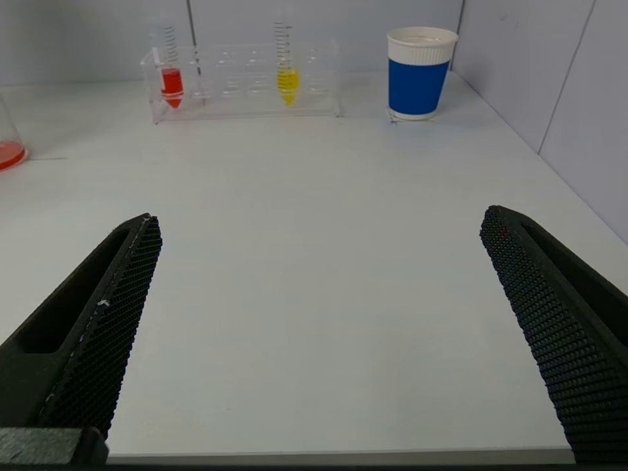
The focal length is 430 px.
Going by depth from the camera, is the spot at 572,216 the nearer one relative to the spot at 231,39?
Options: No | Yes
Yes
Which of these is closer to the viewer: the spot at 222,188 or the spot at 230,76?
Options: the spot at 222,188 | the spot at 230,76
the spot at 222,188
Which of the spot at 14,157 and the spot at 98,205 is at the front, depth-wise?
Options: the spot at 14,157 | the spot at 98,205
the spot at 98,205
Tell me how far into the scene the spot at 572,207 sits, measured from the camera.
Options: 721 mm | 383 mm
383 mm
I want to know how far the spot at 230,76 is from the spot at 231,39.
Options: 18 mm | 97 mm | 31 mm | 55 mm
55 mm
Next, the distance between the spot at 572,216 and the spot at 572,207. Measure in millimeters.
15 mm.
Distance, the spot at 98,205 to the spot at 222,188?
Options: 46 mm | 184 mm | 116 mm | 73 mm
116 mm
